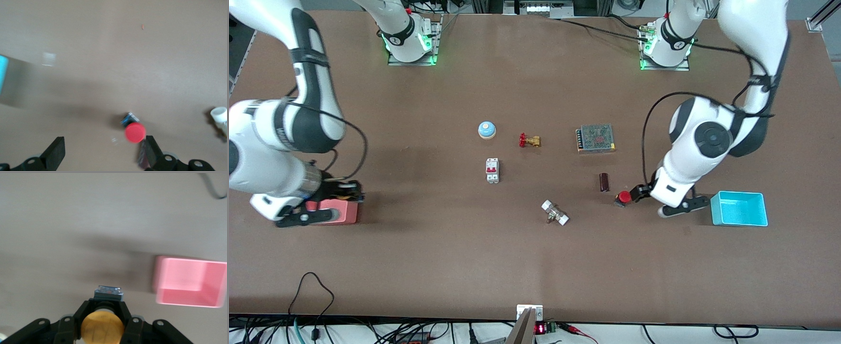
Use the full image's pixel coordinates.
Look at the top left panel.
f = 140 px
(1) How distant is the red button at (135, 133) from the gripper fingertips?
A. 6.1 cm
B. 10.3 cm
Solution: B
